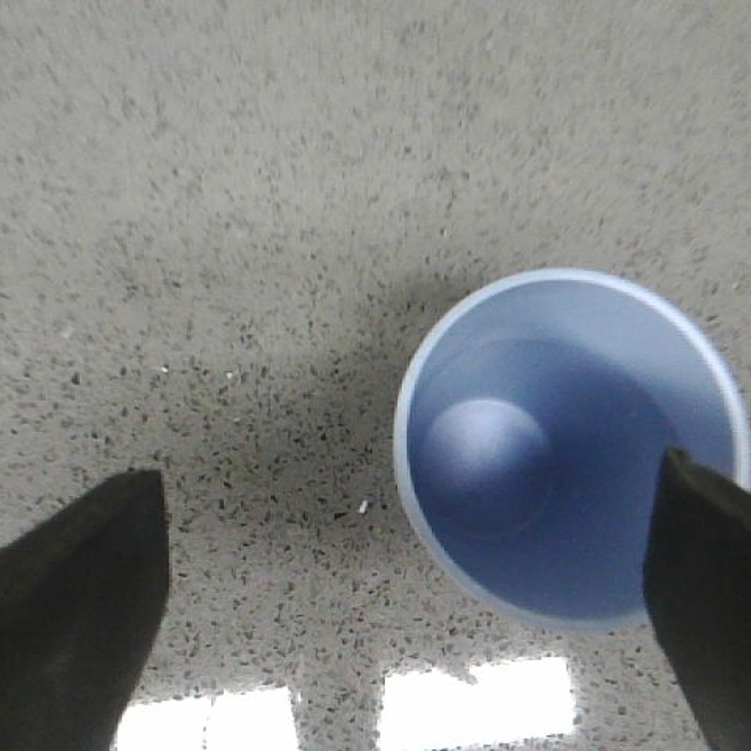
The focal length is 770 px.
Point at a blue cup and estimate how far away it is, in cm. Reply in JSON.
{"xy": [548, 395], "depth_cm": 25.4}
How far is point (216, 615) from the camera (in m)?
0.250
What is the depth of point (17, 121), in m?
0.284
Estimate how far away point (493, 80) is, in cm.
30.5
